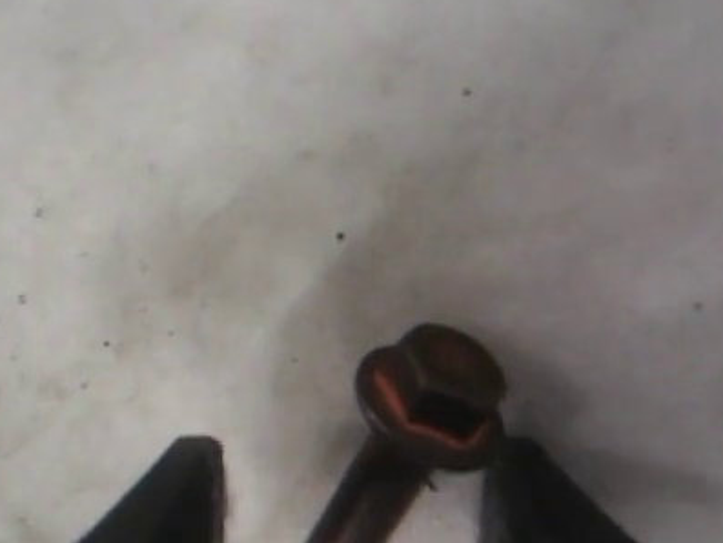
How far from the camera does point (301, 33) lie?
11.8cm

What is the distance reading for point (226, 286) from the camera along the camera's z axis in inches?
5.20

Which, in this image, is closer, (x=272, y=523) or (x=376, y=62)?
(x=376, y=62)

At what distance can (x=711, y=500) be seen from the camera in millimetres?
113

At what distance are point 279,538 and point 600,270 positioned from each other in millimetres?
66

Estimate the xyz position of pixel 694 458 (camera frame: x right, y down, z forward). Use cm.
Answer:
(4.2, 2.3, 11.3)

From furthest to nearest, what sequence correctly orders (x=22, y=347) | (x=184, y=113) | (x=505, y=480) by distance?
1. (x=22, y=347)
2. (x=184, y=113)
3. (x=505, y=480)

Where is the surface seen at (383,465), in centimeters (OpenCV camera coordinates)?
(0.3, 2.6, 12.2)

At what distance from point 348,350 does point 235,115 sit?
3.7 centimetres

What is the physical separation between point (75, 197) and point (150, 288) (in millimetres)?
18

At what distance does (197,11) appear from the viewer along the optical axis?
0.123 meters

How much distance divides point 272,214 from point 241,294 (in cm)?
1.4

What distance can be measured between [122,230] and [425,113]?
0.052 metres

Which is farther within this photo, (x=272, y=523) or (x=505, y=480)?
(x=272, y=523)

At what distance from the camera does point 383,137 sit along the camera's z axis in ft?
0.385

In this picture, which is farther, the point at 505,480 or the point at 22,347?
the point at 22,347

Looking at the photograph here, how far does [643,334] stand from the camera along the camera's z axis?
111 millimetres

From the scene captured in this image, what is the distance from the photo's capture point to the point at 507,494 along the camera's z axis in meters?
0.104

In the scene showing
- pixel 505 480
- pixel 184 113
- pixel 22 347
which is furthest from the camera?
pixel 22 347

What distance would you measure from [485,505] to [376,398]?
0.023 metres

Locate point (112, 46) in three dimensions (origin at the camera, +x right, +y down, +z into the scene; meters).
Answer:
(-0.036, -0.033, 0.129)

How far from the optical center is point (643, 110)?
0.105 meters

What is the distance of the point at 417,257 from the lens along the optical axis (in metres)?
0.120
